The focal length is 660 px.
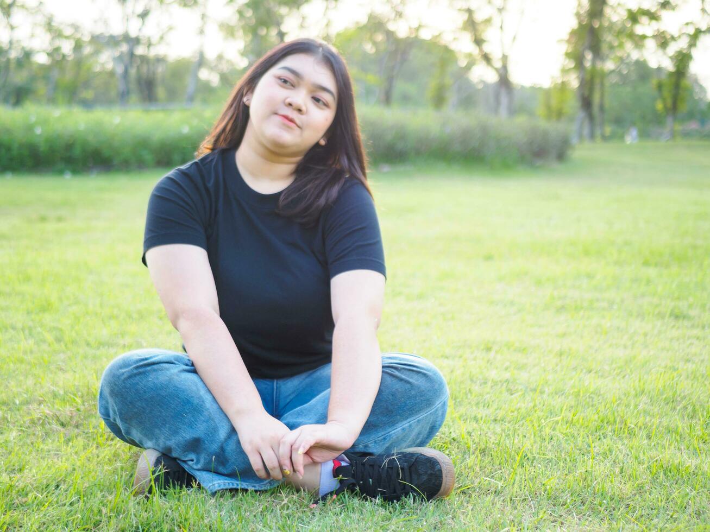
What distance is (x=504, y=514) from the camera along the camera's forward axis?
1707 millimetres

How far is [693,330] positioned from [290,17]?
23.6 meters

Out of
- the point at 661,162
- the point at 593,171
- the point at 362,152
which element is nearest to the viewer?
the point at 362,152

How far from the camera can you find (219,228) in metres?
2.04

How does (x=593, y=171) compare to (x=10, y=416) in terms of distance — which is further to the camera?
(x=593, y=171)

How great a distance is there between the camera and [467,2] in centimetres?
2308

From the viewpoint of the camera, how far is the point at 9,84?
2780 cm

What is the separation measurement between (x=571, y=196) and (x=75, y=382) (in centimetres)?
825

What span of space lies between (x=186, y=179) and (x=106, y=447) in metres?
0.89

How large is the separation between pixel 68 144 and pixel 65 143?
63 mm

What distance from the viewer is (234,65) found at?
36938 mm

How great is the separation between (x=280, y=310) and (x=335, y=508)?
1.92 ft

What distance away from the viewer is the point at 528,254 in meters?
5.50

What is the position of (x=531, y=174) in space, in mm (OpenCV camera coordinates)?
(3617, -1875, 13539)

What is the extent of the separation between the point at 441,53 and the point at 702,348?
27.1m

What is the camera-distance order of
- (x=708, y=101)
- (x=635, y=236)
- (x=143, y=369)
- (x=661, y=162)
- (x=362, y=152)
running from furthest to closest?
1. (x=708, y=101)
2. (x=661, y=162)
3. (x=635, y=236)
4. (x=362, y=152)
5. (x=143, y=369)

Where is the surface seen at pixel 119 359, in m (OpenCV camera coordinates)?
(-0.65, 0.26, 1.82)

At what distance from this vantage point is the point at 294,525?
1.60m

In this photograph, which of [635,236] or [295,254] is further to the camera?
[635,236]

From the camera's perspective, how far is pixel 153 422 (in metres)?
1.79

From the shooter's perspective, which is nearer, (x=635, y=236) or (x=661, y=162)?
(x=635, y=236)

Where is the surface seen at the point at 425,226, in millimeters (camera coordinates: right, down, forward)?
(724, -404, 6777)

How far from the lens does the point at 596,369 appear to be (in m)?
2.90
